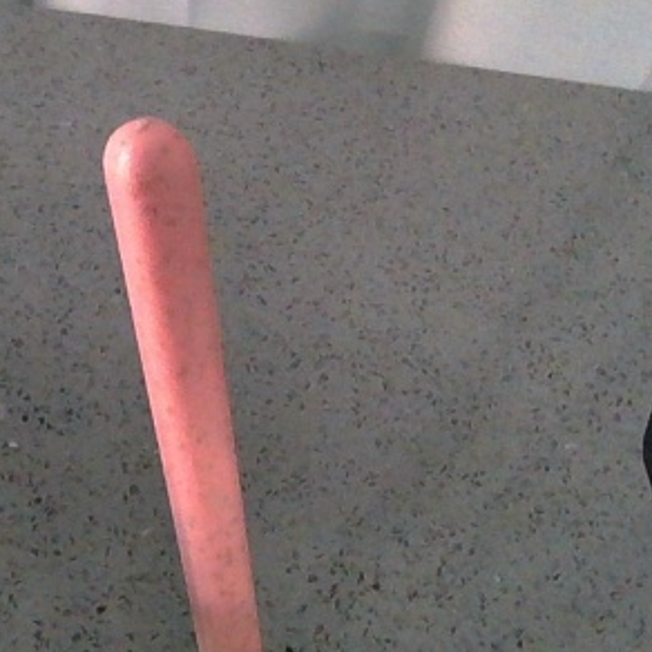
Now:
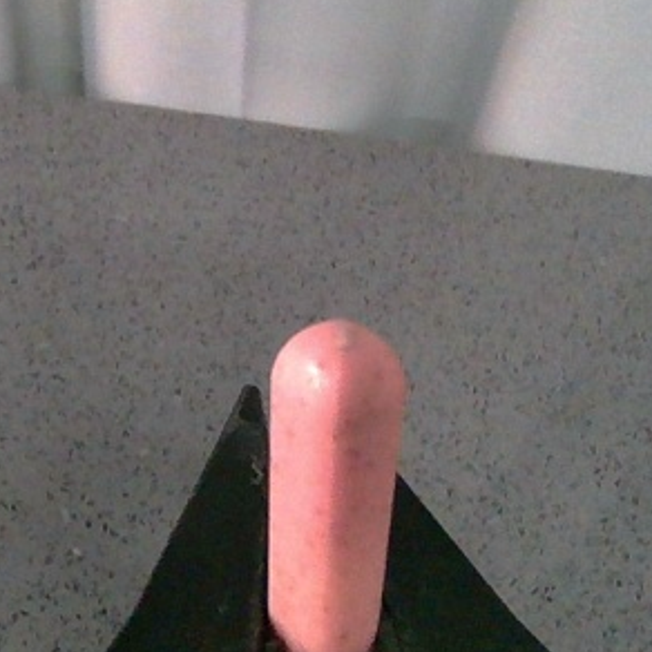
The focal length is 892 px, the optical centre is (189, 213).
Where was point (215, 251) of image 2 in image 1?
hidden
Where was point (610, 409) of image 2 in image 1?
[547, 306]
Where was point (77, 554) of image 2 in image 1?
[13, 447]
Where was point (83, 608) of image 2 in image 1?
[18, 497]
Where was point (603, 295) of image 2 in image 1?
[545, 198]
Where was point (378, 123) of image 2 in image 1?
[328, 34]
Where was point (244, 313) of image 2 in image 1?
hidden
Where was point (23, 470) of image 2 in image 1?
out of view
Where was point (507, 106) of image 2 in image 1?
[456, 12]
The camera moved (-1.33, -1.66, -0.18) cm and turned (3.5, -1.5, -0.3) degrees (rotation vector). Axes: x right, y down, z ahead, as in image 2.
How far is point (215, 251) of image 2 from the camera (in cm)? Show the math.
In image 1: hidden, so can't triangulate
Estimated depth ≈ 36.8 cm
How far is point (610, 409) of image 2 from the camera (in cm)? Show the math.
In image 1: (547, 306)
Lens distortion: small
With the camera's turn undone = (547, 306) rotated by (-3.5, 1.5, 0.3) degrees = (577, 365)
Shift in y = 365 - 409 = -44 px
Pixels from centre = 365 - 213 = 152 px
Depth = (focal length · move down - pixels from centre · move ahead) / shift = (892 · (-1.66) - 152 · (-0.18)) / (-44) = (-1480.72 - (-27.36)) / (-44) = -1453.36 / (-44) = 33.0 cm
